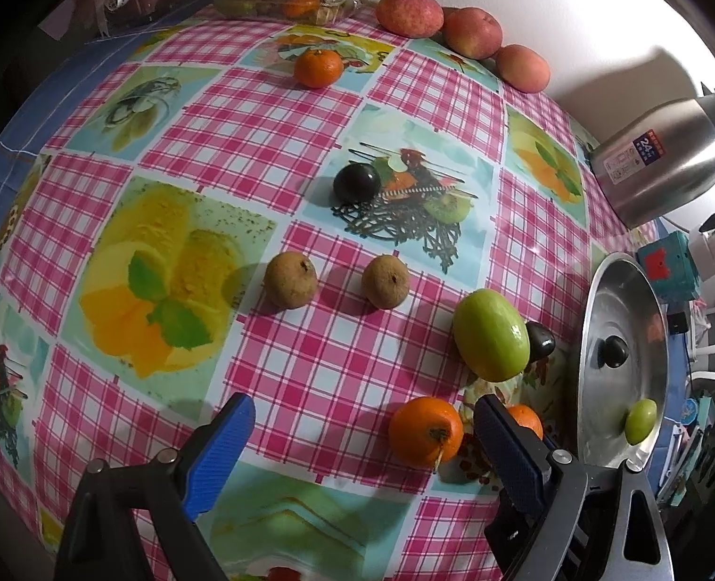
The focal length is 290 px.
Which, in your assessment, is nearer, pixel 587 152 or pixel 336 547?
pixel 336 547

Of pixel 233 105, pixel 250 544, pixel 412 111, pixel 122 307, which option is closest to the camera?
pixel 250 544

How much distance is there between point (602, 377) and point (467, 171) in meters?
0.219

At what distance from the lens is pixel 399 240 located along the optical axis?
0.549 ft

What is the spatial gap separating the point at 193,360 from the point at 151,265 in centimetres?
6.0

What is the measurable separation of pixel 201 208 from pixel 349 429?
14.8cm

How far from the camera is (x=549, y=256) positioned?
19.5 centimetres

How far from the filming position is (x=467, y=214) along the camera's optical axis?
183mm

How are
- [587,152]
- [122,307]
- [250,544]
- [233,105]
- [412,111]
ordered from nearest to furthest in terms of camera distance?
[250,544], [122,307], [233,105], [412,111], [587,152]

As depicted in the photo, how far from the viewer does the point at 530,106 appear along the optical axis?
0.260m

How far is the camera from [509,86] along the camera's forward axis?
0.865ft

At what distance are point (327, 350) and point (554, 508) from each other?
12.1cm

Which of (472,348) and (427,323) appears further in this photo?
(427,323)

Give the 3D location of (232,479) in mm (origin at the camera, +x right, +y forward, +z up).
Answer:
(-65, 113, -94)

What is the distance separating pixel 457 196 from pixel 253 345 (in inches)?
6.32

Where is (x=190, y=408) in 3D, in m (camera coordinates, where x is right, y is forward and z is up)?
(-0.085, 0.119, -0.058)

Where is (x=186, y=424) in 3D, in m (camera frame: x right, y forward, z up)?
(-0.087, 0.116, -0.065)

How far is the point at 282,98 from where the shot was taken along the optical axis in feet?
0.585

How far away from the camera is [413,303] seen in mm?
160

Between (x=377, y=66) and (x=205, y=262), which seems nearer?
(x=205, y=262)

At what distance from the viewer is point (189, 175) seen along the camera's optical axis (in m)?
0.149

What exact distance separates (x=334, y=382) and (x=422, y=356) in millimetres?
50

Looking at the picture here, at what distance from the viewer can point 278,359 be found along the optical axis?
137 mm
